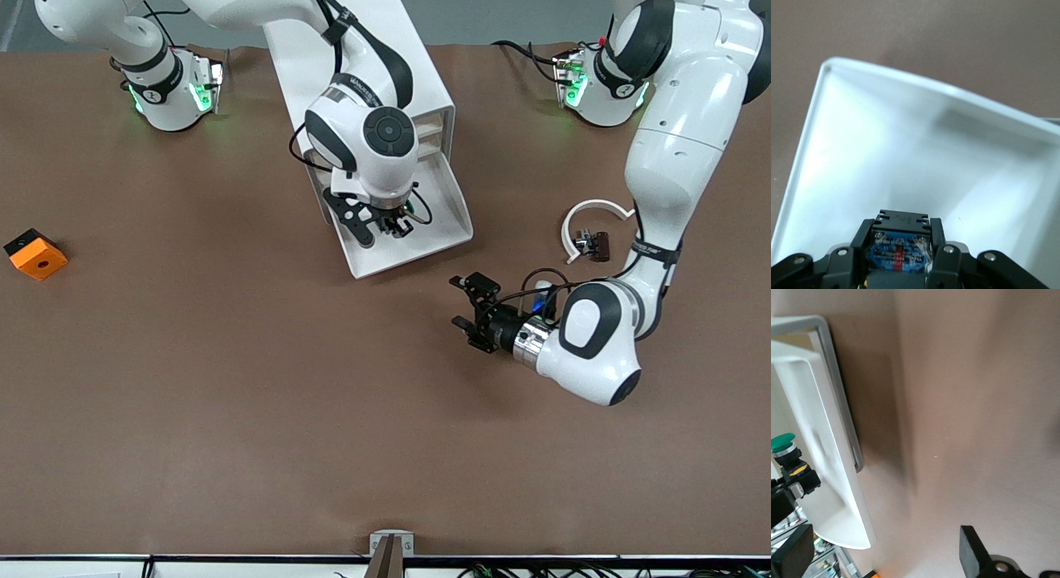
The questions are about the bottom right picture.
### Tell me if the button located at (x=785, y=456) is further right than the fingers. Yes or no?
No

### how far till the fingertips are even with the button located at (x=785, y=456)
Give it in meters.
Looks like 0.182 m.

